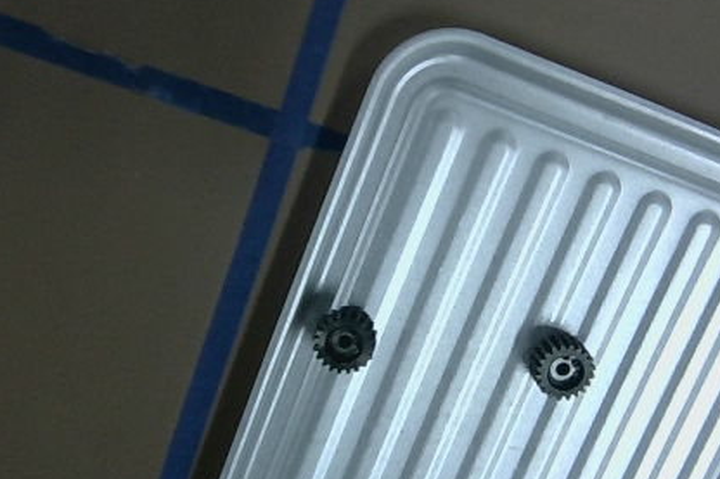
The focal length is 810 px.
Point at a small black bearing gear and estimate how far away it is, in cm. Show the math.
Position in the image: (341, 336)
Edge pixels: (344, 306), (344, 370)
Size in pixels = 370 − 306 = 64 px
Real size ≈ 2.0 cm
Distance = focal length × real size / size in pixels = 810 × 2.0 / 64 = 25.3 cm
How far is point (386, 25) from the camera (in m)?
0.24
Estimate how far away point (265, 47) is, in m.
0.24
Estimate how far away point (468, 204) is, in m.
0.25
